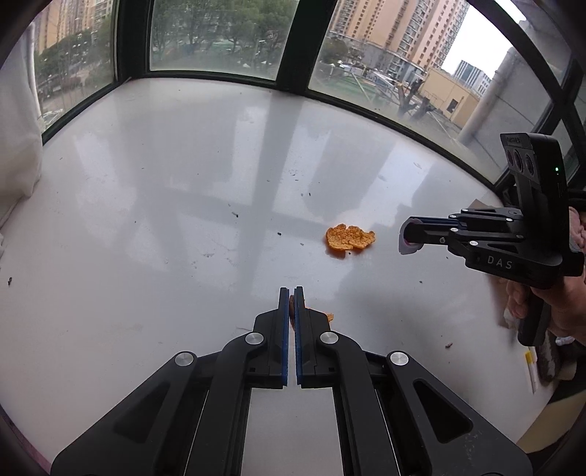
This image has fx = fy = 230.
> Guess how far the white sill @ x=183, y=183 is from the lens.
239 millimeters
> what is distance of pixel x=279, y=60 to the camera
425 millimeters
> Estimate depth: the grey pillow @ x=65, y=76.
I'd need a view that shows the grey pillow, and this one doesn't.
